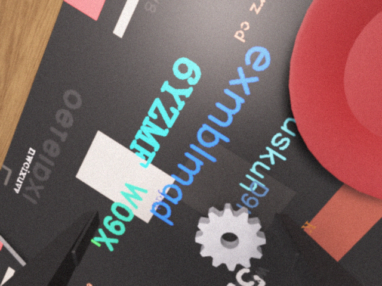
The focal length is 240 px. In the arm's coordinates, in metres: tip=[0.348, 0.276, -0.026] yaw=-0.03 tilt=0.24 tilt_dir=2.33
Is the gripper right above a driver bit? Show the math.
Driver bit: at (12, 250)
Where the gripper would land: (202, 173)
Error right in the picture ≈ -0.163 m
Error up in the picture ≈ -0.083 m
Picture right, in the arm's axes = (cos(yaw), sin(yaw)) = (cos(-0.03), sin(-0.03)) = (1.000, -0.030)
Picture up, in the arm's axes = (-sin(yaw), cos(yaw)) = (0.030, 1.000)
Move = error right · picture right + error up · picture up = -0.163 · (1.000, -0.030) + (-0.083) · (0.030, 1.000) = (-0.165, -0.078) m
Goal = tip + move = (0.348, 0.276) + (-0.165, -0.078) = (0.183, 0.198) m
Length of the move = √((-0.165)² + (-0.078)²) = 0.183 m
Lined up (within 0.02 m)? 0.183 ≥ 0.02, so no
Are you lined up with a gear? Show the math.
Gear: at (236, 247)
Where the gripper would land: (202, 173)
Error right in the picture ≈ 0.025 m
Error up in the picture ≈ -0.048 m
Picture right, in the arm's axes = (cos(yaw), sin(yaw)) = (cos(-0.03), sin(-0.03)) = (1.000, -0.030)
Picture up, in the arm's axes = (-sin(yaw), cos(yaw)) = (0.030, 1.000)
Move = error right · picture right + error up · picture up = 0.025 · (1.000, -0.030) + (-0.048) · (0.030, 1.000) = (0.024, -0.049) m
Goal = tip + move = (0.348, 0.276) + (0.024, -0.049) = (0.372, 0.227) m
Length of the move = √(0.024² + (-0.049)²) = 0.055 m
Lined up (within 0.02 m)? 0.055 ≥ 0.02, so no
